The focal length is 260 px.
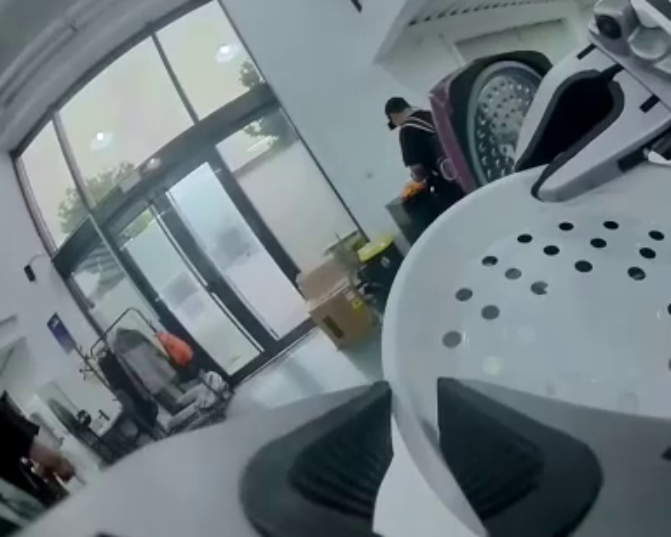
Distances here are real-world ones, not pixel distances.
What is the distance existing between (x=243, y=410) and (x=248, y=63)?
3838 millimetres

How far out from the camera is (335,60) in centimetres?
253.6

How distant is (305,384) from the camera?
2412mm

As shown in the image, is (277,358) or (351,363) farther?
(277,358)

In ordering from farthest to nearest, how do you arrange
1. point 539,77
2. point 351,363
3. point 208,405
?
1. point 208,405
2. point 351,363
3. point 539,77

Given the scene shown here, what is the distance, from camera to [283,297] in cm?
326.8

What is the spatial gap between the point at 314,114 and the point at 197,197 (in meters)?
1.602

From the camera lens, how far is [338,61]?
8.329 ft

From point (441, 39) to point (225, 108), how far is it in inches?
111.88

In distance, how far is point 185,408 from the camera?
3091 millimetres

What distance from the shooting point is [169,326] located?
3137mm

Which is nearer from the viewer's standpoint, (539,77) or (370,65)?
(539,77)

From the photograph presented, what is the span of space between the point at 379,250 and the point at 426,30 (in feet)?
9.592

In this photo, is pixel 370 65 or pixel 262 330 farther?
pixel 262 330

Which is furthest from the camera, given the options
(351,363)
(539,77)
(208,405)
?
(208,405)

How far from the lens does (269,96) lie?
2.739 meters

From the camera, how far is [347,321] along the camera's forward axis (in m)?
2.458

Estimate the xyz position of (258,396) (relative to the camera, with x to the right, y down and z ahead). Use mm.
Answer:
(-867, 1367, 2796)

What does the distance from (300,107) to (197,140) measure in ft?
3.989

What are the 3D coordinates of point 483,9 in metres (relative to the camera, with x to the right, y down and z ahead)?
(1.864, -3.787, 2.365)

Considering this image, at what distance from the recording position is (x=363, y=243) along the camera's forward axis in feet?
10.560

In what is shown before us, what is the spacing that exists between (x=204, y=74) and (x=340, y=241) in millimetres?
2585

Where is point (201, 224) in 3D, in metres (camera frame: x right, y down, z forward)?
(-1.549, -0.481, 2.998)
